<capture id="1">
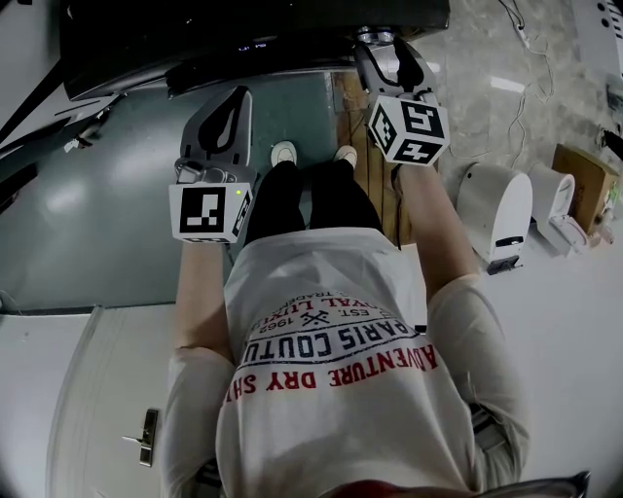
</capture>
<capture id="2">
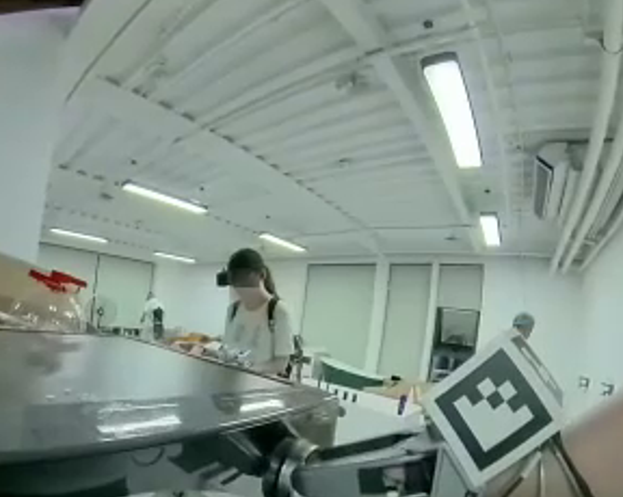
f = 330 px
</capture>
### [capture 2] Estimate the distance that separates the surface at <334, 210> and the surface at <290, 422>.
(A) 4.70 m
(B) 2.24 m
(A) 4.70 m

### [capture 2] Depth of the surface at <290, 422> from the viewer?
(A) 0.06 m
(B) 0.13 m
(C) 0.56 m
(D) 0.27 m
(D) 0.27 m

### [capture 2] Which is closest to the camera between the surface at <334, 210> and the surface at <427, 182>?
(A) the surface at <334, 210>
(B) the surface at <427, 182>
(B) the surface at <427, 182>

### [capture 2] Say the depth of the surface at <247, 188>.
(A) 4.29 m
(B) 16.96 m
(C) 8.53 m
(A) 4.29 m

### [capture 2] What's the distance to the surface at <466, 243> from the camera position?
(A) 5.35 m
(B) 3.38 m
(A) 5.35 m

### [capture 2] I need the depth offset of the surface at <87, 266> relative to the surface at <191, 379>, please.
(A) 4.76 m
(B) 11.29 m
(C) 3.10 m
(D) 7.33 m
(A) 4.76 m

